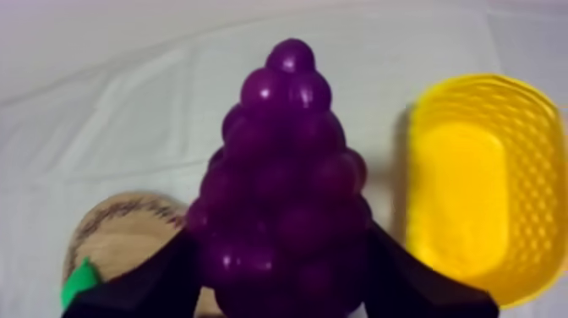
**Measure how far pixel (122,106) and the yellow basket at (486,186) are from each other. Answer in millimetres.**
529mm

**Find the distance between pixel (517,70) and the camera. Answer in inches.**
15.0in

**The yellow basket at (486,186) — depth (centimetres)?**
35.2cm

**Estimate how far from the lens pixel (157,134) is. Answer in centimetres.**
43.7cm

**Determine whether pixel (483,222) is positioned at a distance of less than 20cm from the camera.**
no

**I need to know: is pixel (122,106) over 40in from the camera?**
no

